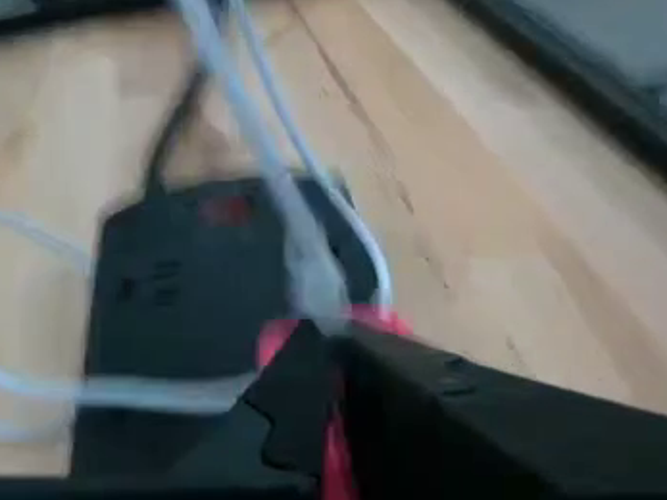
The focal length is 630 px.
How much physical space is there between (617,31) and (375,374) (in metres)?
2.101

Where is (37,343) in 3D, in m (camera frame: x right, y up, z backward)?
(-0.099, -0.031, -0.199)

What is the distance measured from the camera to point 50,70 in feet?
1.095

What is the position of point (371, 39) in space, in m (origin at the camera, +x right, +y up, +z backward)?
(0.020, 0.115, -0.341)

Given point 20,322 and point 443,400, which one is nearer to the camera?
point 443,400

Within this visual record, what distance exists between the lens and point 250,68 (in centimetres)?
32.2

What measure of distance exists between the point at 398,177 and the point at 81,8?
0.266m

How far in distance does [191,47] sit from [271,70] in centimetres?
6.0

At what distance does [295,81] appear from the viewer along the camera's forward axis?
31.3 cm

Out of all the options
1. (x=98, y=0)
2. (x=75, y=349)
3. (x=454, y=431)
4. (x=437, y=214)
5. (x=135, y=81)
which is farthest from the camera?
(x=98, y=0)

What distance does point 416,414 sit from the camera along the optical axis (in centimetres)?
7.0

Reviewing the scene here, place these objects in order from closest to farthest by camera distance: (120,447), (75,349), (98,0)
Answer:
(120,447), (75,349), (98,0)

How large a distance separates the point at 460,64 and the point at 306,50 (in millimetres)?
81

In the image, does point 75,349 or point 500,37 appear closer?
point 75,349

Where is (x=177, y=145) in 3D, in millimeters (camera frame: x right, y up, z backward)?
(-72, 48, -278)

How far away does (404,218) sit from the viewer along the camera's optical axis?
0.239 m

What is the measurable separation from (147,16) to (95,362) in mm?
270

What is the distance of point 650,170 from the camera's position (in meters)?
0.256

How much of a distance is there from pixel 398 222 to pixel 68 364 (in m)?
0.127

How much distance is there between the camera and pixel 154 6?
387 mm

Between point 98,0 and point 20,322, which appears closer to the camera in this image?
point 20,322

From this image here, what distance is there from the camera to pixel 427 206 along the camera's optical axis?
0.244 metres

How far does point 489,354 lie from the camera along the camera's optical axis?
0.195m
